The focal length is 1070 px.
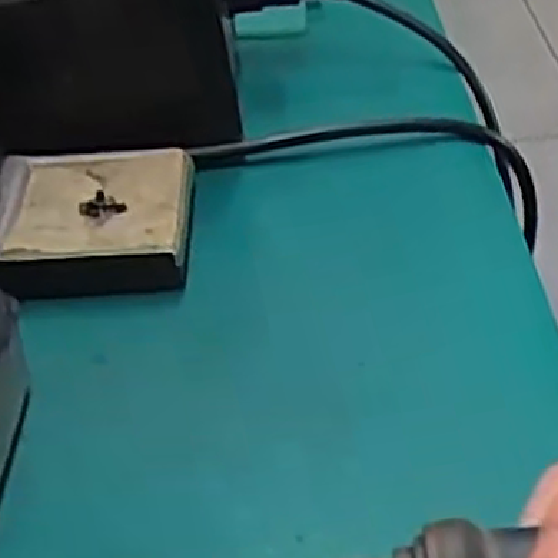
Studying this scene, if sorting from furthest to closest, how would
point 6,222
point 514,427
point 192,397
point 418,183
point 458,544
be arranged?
point 418,183, point 6,222, point 192,397, point 514,427, point 458,544

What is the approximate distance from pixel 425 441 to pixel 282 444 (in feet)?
0.135

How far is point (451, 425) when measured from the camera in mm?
292

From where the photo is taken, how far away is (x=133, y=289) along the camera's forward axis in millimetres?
361

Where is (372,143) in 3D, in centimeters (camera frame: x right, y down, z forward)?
(3.7, -5.3, 42.2)

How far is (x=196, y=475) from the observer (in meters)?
0.293

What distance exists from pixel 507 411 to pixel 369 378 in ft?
0.154

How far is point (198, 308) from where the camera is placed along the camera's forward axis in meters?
0.351

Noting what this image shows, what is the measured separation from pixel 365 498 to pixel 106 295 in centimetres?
12.4

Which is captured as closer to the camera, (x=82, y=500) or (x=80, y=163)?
(x=82, y=500)

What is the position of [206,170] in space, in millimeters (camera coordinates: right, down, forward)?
(-28, -41, 414)

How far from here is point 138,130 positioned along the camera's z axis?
0.408m

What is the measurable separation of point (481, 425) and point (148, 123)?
0.611 feet

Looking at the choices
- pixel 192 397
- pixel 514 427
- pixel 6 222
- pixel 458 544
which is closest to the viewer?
pixel 458 544

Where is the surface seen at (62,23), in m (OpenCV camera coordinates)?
(-0.078, -0.091, 0.389)

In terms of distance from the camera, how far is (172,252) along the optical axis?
0.352 m

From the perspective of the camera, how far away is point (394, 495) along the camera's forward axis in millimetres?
283

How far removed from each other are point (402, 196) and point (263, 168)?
55mm

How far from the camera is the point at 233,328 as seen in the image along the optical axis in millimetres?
347

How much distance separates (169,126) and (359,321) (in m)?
0.118

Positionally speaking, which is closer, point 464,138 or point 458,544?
point 458,544

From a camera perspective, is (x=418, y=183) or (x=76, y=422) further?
(x=418, y=183)

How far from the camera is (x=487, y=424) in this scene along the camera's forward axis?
28.7 centimetres
